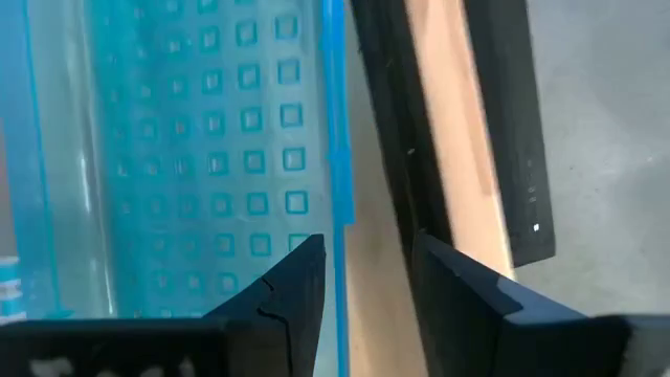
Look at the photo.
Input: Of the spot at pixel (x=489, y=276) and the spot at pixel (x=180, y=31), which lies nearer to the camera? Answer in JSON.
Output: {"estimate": "spot at pixel (x=489, y=276)"}
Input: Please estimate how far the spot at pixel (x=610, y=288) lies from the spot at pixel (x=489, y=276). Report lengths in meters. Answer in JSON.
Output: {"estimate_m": 0.110}
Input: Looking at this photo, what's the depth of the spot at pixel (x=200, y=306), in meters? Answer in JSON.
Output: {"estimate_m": 0.157}
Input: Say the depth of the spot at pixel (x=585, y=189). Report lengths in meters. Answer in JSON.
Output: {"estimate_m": 0.139}
